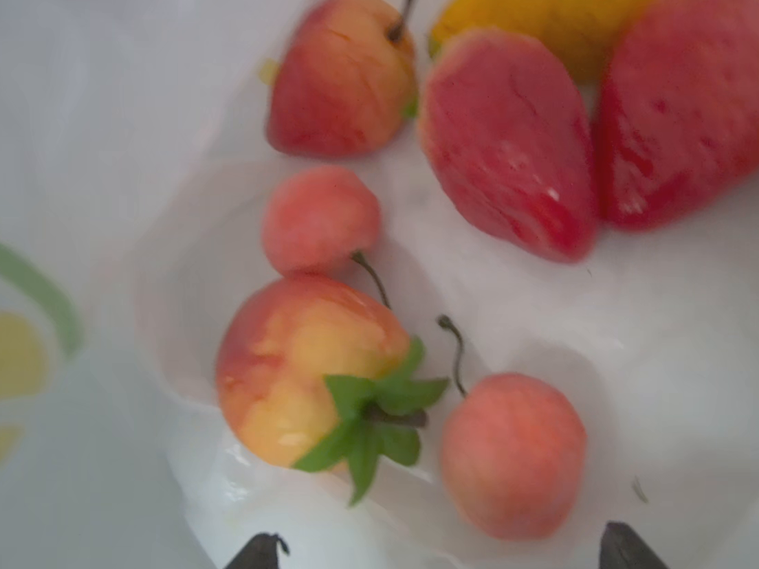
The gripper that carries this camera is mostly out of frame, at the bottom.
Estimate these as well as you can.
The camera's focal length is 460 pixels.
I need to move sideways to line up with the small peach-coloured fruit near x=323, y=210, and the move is 2.8 cm left.
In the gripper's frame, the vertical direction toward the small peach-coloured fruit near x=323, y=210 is up.
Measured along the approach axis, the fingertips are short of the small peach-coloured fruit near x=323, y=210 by 9.7 cm.
